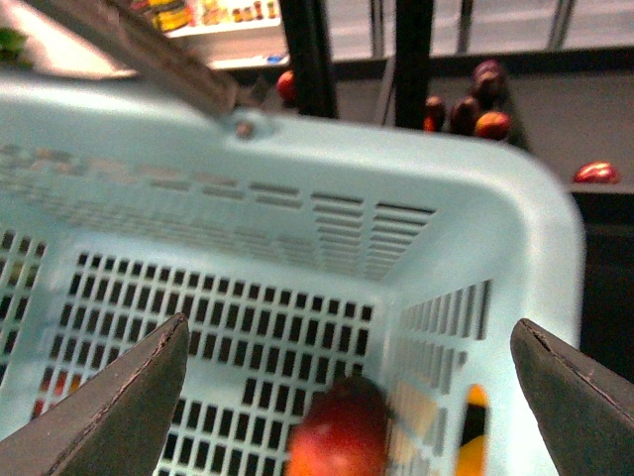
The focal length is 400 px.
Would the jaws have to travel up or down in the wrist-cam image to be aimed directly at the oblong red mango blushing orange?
down
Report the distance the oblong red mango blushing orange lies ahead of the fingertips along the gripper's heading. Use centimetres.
8.8cm
